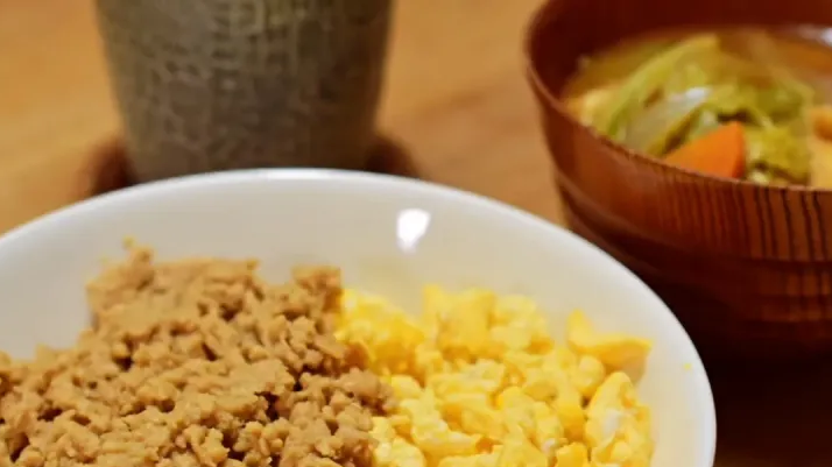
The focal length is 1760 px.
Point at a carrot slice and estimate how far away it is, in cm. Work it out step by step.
Pixel: (713, 153)
Edge pixels: (667, 162), (742, 146)
Apparent size = √((742 - 667)² + (162 - 146)²) = 77 px
Physical size ≈ 2.0 cm
Distance from the camera = focal length × physical size / apparent size = 1760 × 2.0 / 77 = 45.7 cm
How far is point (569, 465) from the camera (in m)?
0.395
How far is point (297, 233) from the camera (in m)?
0.453
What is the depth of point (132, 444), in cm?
37.7
